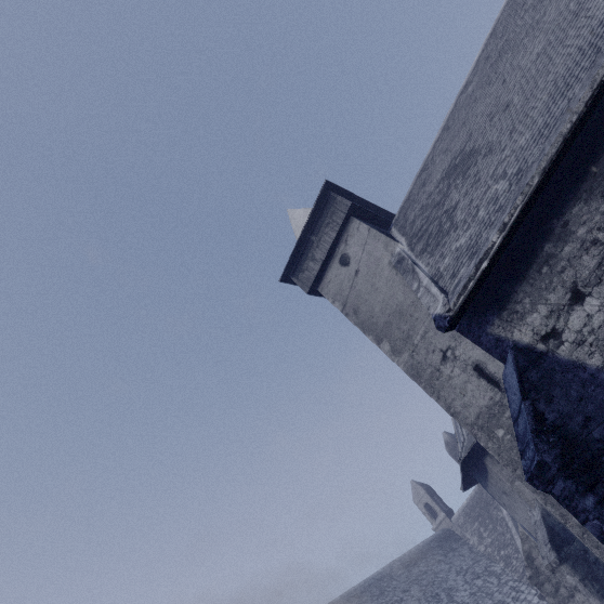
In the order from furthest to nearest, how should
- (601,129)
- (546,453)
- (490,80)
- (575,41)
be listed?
(490,80), (575,41), (601,129), (546,453)

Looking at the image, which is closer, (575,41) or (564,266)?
(564,266)

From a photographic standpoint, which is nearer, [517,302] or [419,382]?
[517,302]

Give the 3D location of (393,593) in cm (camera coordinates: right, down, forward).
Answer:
(542, 1639, 2012)

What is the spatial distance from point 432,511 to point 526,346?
30.9 metres

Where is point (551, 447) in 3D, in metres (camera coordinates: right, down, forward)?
(3.14, 1.79, 4.20)

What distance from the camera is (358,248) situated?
11.8m

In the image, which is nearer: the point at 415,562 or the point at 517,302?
the point at 517,302

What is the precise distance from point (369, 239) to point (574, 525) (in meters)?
8.52

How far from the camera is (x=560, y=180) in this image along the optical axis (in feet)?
16.9

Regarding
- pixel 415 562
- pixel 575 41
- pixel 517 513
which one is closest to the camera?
pixel 575 41

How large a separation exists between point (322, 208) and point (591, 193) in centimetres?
936

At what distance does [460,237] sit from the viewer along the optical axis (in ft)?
23.1

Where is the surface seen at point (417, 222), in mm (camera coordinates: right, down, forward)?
(3573, -2418, 10079)

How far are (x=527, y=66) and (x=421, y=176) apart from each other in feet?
15.0

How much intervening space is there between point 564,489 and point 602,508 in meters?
0.42

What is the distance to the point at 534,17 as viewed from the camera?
7.75 metres

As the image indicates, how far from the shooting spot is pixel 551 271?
5.13 metres

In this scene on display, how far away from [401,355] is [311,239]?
5.92 metres

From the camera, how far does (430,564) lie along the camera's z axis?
22611mm

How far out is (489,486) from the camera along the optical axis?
42.8 feet

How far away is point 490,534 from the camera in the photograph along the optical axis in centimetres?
2304

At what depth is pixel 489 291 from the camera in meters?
5.83
